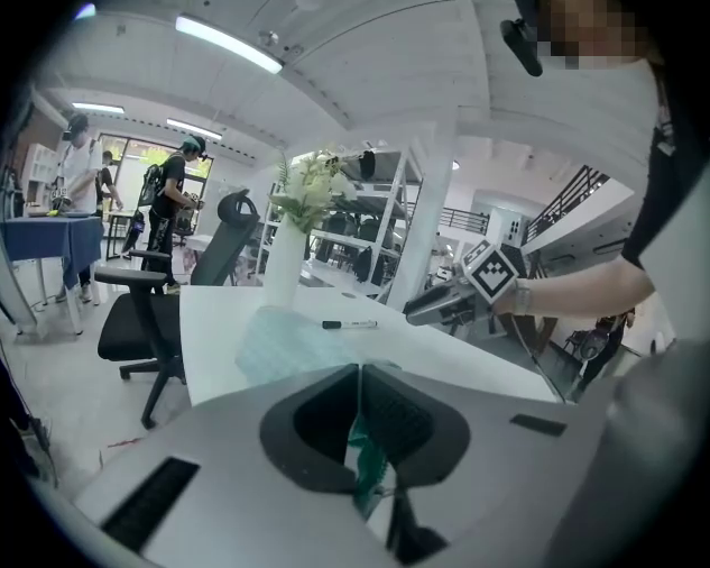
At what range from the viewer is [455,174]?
18.111 feet

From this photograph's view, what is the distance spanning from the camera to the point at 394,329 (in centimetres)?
43.9

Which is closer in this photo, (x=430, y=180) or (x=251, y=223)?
(x=251, y=223)

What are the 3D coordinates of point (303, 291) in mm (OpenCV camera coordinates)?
(-167, 24, 535)

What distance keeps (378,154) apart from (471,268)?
1.552 m

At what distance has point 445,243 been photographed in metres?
6.199

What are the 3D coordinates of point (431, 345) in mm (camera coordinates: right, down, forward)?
(197, 159, 402)

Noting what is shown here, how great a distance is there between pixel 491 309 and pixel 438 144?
1.982 metres

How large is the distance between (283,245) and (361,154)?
4.724 feet

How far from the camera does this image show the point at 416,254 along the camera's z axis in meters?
1.537

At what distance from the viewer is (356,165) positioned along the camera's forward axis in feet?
5.174

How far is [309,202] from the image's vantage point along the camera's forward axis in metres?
0.255

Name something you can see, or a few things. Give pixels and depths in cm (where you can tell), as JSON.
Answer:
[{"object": "pouch", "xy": [282, 340]}, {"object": "pen", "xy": [349, 323], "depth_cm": 37.2}]

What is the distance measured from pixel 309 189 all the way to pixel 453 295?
0.288 meters

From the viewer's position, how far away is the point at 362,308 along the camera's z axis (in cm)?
54.5

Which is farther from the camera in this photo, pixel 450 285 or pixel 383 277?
pixel 383 277

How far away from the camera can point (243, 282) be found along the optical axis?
2.442 meters

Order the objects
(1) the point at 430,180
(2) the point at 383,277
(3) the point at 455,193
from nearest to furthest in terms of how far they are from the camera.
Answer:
(1) the point at 430,180, (2) the point at 383,277, (3) the point at 455,193
